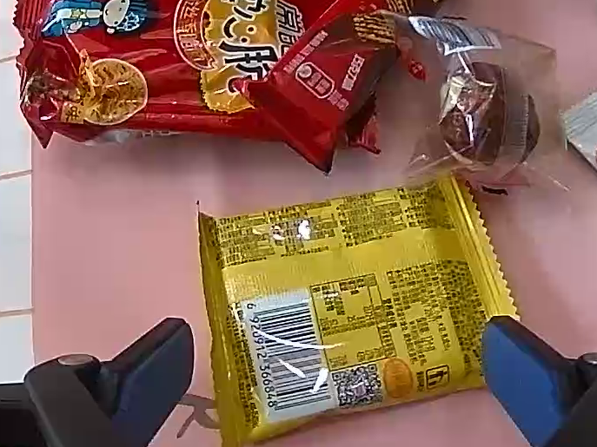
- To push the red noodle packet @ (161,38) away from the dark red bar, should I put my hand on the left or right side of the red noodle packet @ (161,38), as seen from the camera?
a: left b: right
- b
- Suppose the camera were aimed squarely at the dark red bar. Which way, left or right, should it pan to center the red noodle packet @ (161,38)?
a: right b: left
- b
